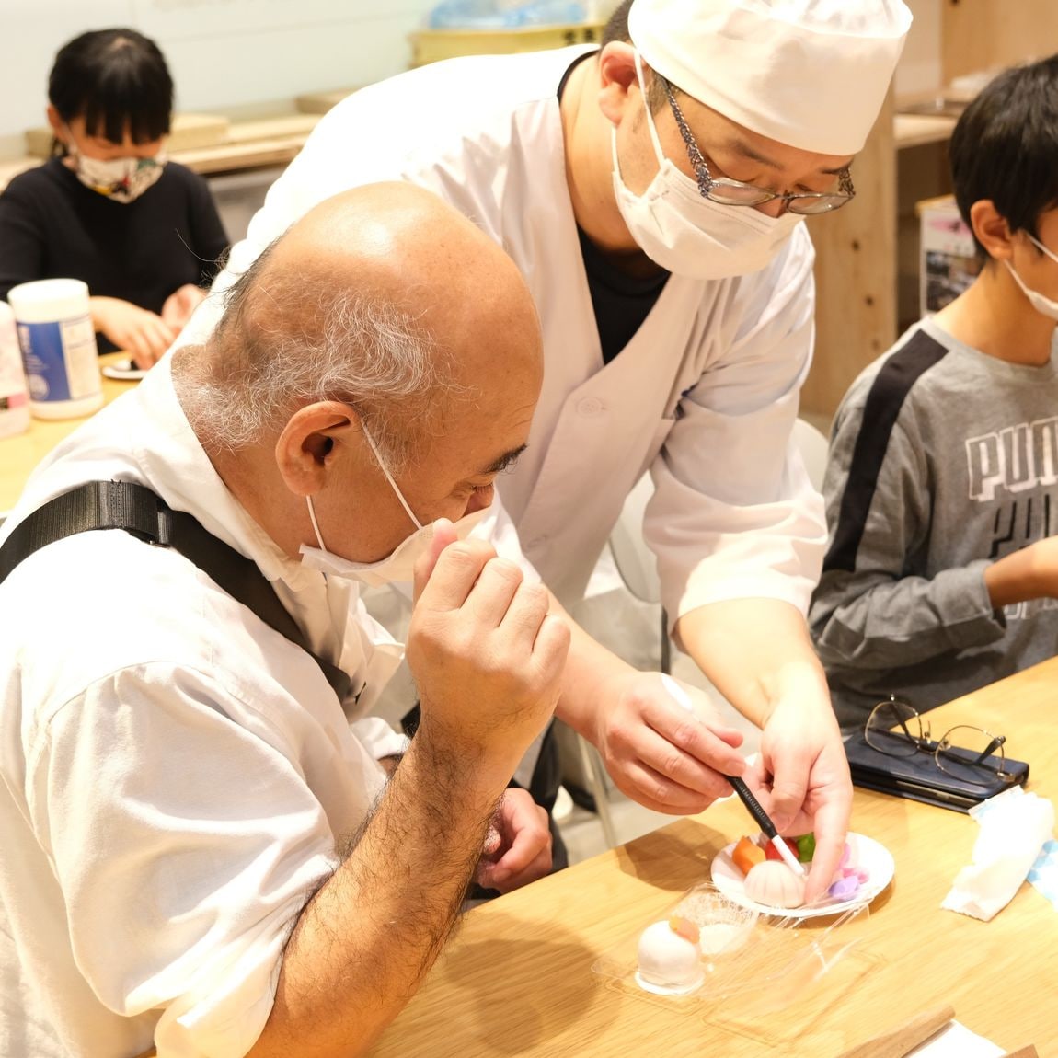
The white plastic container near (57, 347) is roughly 0.1 m across.
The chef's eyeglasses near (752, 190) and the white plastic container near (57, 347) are 1.2 m apart.
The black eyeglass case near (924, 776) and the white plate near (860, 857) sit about 0.1 m from each other.
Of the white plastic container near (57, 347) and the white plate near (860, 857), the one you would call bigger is the white plastic container.
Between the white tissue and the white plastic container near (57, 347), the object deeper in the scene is the white plastic container.
